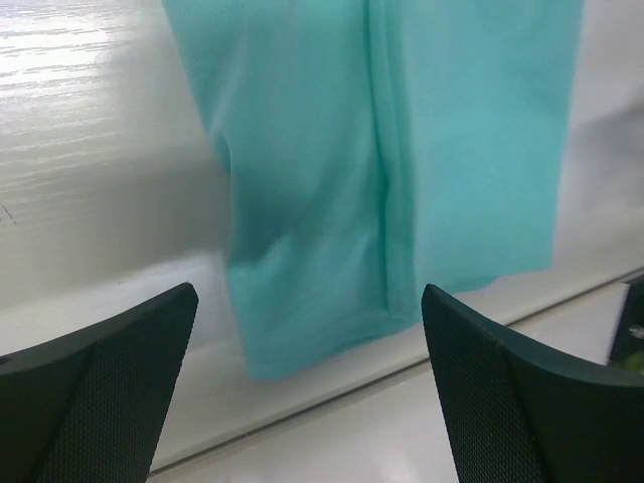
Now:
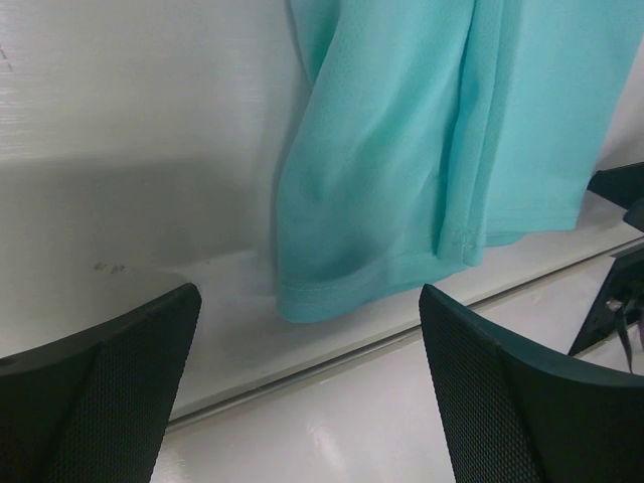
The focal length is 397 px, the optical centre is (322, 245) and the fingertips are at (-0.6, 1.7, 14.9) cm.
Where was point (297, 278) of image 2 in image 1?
[258, 342]
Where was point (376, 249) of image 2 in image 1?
[329, 309]
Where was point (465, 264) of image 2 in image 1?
[410, 319]
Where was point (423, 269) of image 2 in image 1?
[379, 323]
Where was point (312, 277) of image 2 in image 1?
[272, 340]
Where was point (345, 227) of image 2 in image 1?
[295, 296]
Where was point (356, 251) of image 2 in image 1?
[310, 313]
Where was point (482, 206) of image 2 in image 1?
[413, 270]
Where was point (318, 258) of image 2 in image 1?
[275, 323]
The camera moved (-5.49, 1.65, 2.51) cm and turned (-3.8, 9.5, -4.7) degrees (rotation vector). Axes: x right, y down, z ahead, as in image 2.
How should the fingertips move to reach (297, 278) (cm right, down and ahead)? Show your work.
Match in image 1: (258, 342)
Lens distortion: small
With the camera's turn undone = (258, 342) rotated by (3.8, -9.5, 4.7) degrees = (182, 310)
Shift in x = 182 − 297 = -115 px
Pixels from centre = 182 − 322 = -140 px
Depth = (focal length × move right − pixels from centre × move ahead) / shift = (397 × (-5.49) − (-140) × 2.51) / (-115) = (-2179.53 − (-351.4)) / (-115) = -1828.13 / (-115) = 15.9 cm
Right of the camera = (x − centre x) × depth / focal length = (297 − 322) × 15.9 / 397 = -1.0 cm
Down from the camera = (y − centre y) × depth / focal length = (278 − 245) × 15.9 / 397 = 1.3 cm
From the fingertips = (right, down, depth) − fingertips = (-1.0, 1.3, 15.9) − (-0.6, 1.7, 14.9) = (-0.4, -0.4, 1.0) cm
Between the fingers? maybe
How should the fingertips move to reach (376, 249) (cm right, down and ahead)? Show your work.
Match in image 1: (329, 309)
Lens distortion: small
With the camera's turn undone = (329, 309) rotated by (3.8, -9.5, 4.7) degrees = (259, 280)
Shift in x = 259 − 376 = -117 px
Pixels from centre = 259 − 322 = -63 px
Depth = (focal length × move right − pixels from centre × move ahead) / shift = (397 × (-5.49) − (-63) × 2.51) / (-117) = (-2179.53 − (-158.13)) / (-117) = -2021.4 / (-117) = 17.3 cm
Right of the camera = (x − centre x) × depth / focal length = (376 − 322) × 17.3 / 397 = 2.4 cm
Down from the camera = (y − centre y) × depth / focal length = (249 − 245) × 17.3 / 397 = 0.2 cm
From the fingertips = (right, down, depth) − fingertips = (2.4, 0.2, 17.3) − (-0.6, 1.7, 14.9) = (3.0, -1.5, 2.4) cm
Between the fingers? no
